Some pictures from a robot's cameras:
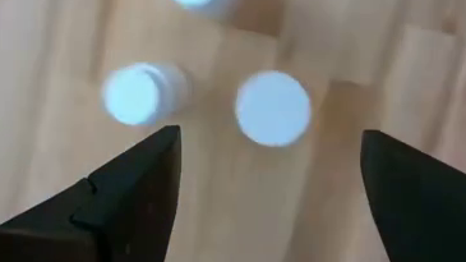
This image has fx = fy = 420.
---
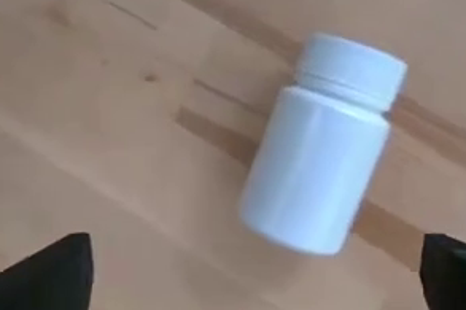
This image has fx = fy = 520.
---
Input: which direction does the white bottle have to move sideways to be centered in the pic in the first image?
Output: Right.
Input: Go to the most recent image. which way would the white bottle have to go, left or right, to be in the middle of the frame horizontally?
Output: Left.
